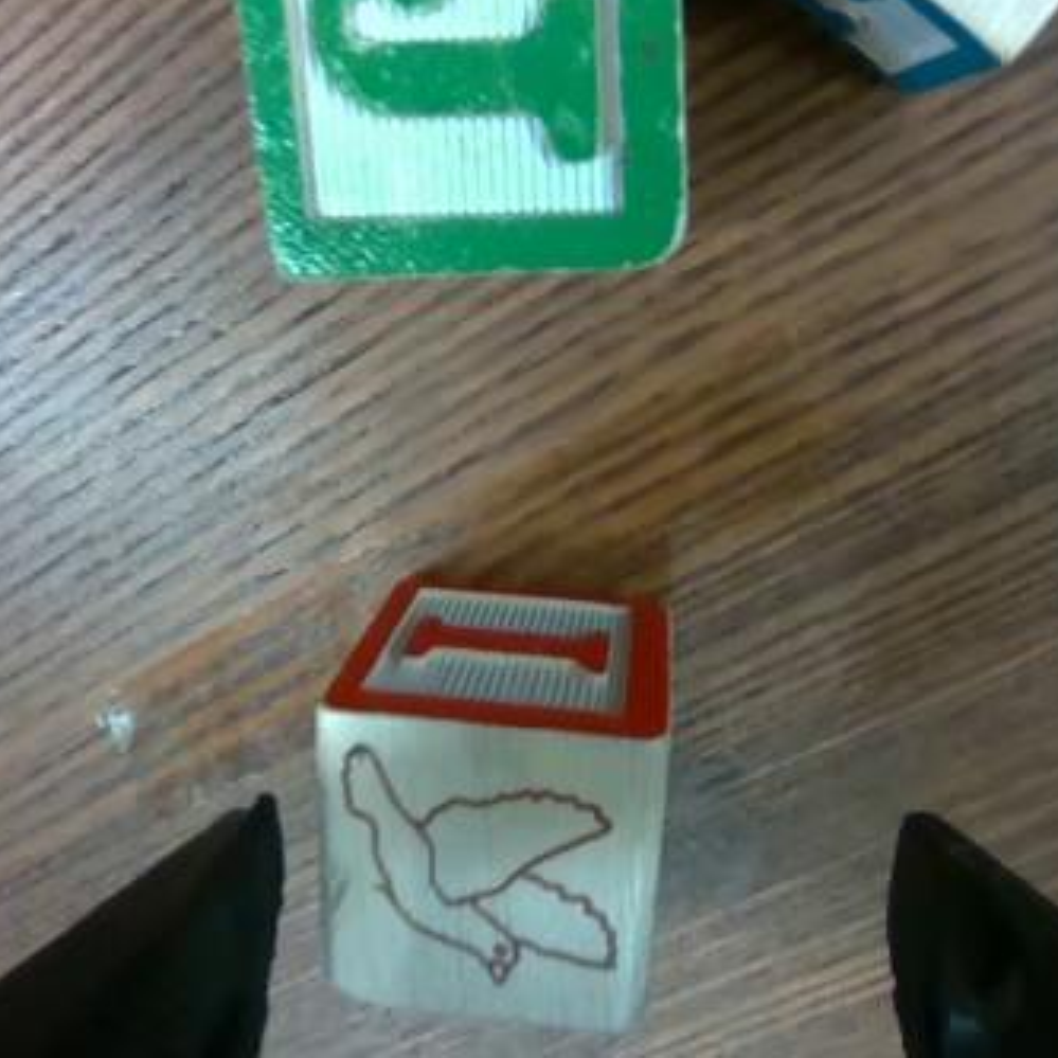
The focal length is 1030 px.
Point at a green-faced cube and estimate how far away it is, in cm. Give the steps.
Location: (455, 36)
Edge pixels: (252, 95), (681, 95)
Span in the image = 681 - 252 = 429 px
True span ≈ 2.9 cm
Depth = focal length * true span / span in the image = 1030 * 2.9 / 429 = 7.0 cm
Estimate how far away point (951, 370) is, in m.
0.101
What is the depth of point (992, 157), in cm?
9.5
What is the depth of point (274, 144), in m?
0.071
